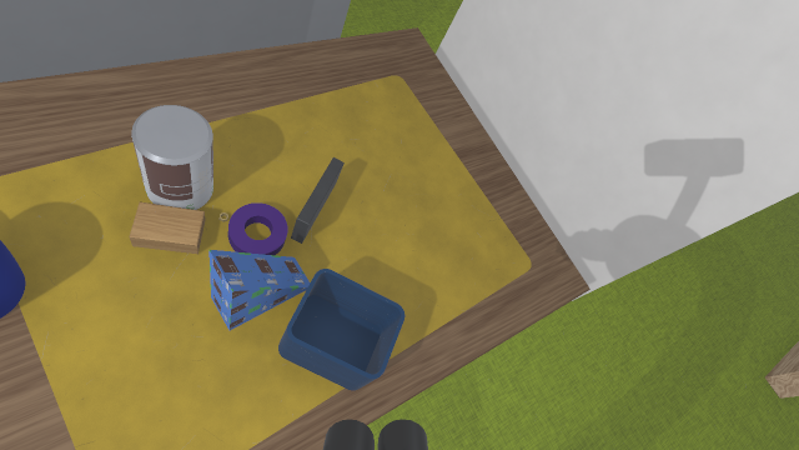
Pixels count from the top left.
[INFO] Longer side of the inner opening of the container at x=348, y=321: 9.7cm
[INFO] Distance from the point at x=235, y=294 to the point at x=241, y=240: 14.1cm
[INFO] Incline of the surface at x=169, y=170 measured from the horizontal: 89 degrees
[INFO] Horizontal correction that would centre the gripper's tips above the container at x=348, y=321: 14.2cm
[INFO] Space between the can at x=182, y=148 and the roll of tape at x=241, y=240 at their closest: 3.7cm
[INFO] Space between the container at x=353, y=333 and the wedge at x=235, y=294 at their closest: 0.5cm
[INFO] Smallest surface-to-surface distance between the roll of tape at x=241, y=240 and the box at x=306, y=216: 0.6cm
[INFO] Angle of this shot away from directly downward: 33 degrees
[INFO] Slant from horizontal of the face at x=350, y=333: 0 degrees
